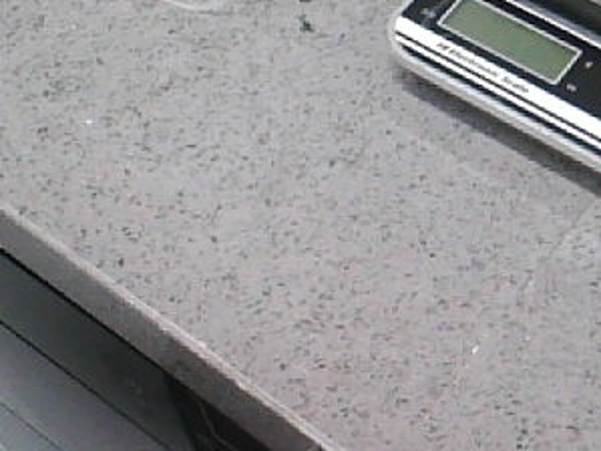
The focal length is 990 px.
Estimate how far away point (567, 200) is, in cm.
38.1
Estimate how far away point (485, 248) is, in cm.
36.9
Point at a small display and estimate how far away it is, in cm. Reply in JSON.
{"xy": [503, 35], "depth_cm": 39.6}
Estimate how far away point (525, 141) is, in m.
0.396
